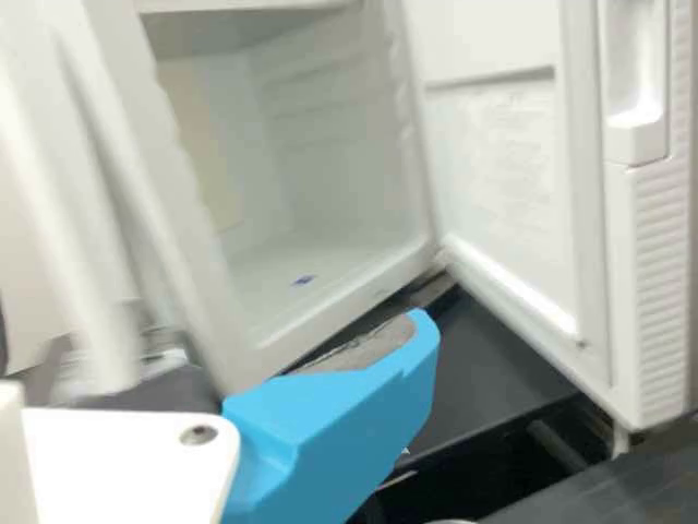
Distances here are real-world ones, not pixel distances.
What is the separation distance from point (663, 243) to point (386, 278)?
273 millimetres

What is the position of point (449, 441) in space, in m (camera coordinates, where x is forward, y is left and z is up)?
(0.414, -0.084, -0.156)

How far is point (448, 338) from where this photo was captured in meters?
0.512

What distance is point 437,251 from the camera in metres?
0.543

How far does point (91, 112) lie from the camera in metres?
0.334

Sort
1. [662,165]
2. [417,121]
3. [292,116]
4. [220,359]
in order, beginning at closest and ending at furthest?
1. [662,165]
2. [220,359]
3. [417,121]
4. [292,116]

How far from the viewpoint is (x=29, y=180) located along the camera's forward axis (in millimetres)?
307

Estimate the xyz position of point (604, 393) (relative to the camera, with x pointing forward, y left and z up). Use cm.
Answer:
(32.8, -17.1, -9.0)

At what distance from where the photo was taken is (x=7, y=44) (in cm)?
32.2

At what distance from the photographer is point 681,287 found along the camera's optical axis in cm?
28.0

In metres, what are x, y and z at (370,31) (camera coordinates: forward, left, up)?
(0.504, -0.018, 0.243)

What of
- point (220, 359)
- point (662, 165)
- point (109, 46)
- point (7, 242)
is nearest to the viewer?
point (662, 165)

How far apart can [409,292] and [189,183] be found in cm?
27.0

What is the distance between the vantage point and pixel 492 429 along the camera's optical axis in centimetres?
41.8

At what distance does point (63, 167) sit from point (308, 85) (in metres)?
0.323

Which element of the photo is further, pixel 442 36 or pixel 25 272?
pixel 25 272

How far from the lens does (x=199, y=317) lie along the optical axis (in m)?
0.377

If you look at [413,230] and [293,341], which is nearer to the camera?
[293,341]

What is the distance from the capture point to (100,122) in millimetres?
332

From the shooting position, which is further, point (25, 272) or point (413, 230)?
point (25, 272)

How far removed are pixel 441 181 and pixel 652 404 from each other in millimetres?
287

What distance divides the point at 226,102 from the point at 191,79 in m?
0.060

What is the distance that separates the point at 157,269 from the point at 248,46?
14.43 inches
